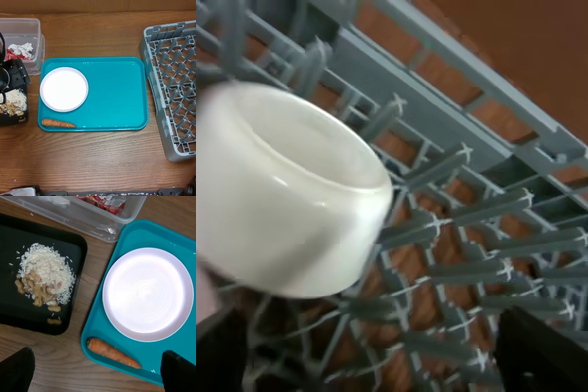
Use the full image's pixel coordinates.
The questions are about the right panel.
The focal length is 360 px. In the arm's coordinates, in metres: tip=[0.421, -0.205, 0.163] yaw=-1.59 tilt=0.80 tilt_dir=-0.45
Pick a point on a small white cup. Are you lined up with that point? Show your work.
Small white cup: at (276, 190)
Spot straight below the gripper: (281, 306)
Gap right in the picture: about -0.022 m
Gap up in the picture: about 0.047 m
Picture right, in the arm's axes = (cos(yaw), sin(yaw)) = (cos(-1.59), sin(-1.59)) = (-0.019, -1.000)
Picture up, in the arm's axes = (-sin(yaw), cos(yaw)) = (1.000, -0.019)
Move = gap right * picture right + gap up * picture up = -0.022 * (-0.019, -1.000) + 0.047 * (1.000, -0.019) = (0.047, 0.021) m
Target = tip + move = (0.421, -0.205) + (0.047, 0.021) = (0.468, -0.184) m
Distance to move = sqrt(0.047^2 + 0.021^2) = 0.051 m
Lined up (within 0.02 m)? 0.051 >= 0.02, so no
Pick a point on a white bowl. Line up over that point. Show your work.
White bowl: at (298, 223)
Spot straight below the gripper: (281, 306)
Gap right in the picture: about -0.012 m (measured parallel to the ground, though from here the point appears right of the landing spot)
Gap up in the picture: about 0.036 m
Picture right, in the arm's axes = (cos(yaw), sin(yaw)) = (cos(-1.59), sin(-1.59)) = (-0.019, -1.000)
Picture up, in the arm's axes = (-sin(yaw), cos(yaw)) = (1.000, -0.019)
Move = gap right * picture right + gap up * picture up = -0.012 * (-0.019, -1.000) + 0.036 * (1.000, -0.019) = (0.036, 0.011) m
Target = tip + move = (0.421, -0.205) + (0.036, 0.011) = (0.457, -0.194) m
Distance to move = sqrt(0.036^2 + 0.011^2) = 0.038 m
Lined up to begin with (within 0.02 m)? 0.038 >= 0.02, so no
